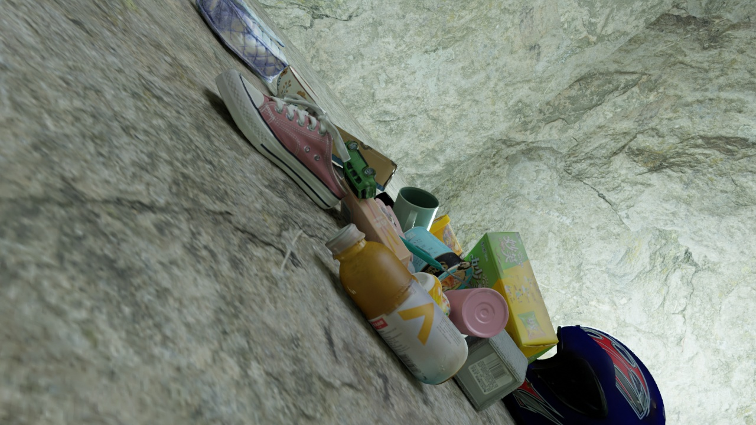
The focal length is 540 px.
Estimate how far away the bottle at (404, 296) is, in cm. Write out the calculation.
Edge pixels: (338, 232), (456, 374)
Actual size ≈ 19.5 cm
Apparent size = sqrt((456 - 338)^2 + (374 - 232)^2) = 185 px
Depth = focal length * actual size / apparent size = 540 * 19.5 / 185 = 56.9 cm
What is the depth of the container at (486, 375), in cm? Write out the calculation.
Edge pixels: (457, 384), (515, 343)
Actual size ≈ 10.2 cm
Apparent size = sqrt((515 - 457)^2 + (384 - 343)^2) = 71 px
Depth = focal length * actual size / apparent size = 540 * 10.2 / 71 = 77.6 cm
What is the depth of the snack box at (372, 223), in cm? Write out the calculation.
Edge pixels: (345, 196), (411, 260)
Actual size ≈ 13.2 cm
Apparent size = sqrt((411 - 345)^2 + (260 - 196)^2) = 92 px
Depth = focal length * actual size / apparent size = 540 * 13.2 / 92 = 77.5 cm
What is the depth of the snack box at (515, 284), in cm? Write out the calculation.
Edge pixels: (486, 232), (533, 360)
Actual size ≈ 23.6 cm
Apparent size = sqrt((533 - 486)^2 + (360 - 232)^2) = 136 px
Depth = focal length * actual size / apparent size = 540 * 23.6 / 136 = 93.7 cm
